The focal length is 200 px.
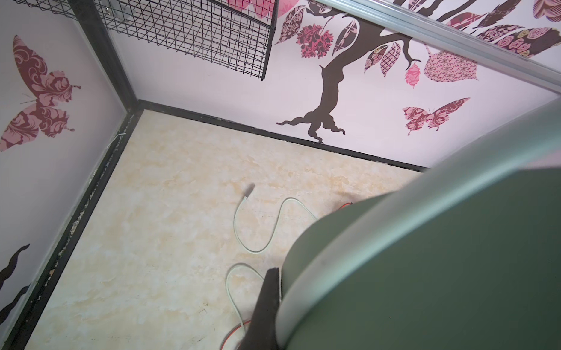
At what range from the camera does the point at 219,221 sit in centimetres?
53.8

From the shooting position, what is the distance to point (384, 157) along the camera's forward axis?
2.746ft

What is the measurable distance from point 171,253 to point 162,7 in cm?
50.3

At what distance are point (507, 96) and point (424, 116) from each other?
0.203m

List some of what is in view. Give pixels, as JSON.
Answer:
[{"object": "green band", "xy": [427, 244]}]

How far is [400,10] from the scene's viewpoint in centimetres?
37.3

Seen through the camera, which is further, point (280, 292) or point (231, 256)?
point (231, 256)

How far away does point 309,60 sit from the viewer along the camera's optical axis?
1.649 ft

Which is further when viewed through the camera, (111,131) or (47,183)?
(111,131)

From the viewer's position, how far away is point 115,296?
16.73 inches

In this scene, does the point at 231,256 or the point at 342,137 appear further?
the point at 342,137

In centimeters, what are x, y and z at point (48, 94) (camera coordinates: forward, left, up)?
(38.5, 44.7, 14.6)

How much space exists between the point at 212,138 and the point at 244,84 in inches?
7.33

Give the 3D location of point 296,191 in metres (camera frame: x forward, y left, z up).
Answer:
(0.633, -0.052, -0.047)

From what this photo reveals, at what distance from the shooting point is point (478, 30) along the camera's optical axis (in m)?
0.417

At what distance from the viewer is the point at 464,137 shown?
2.373 feet

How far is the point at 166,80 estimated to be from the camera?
56.6 centimetres

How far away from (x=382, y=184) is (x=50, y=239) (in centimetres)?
93.4
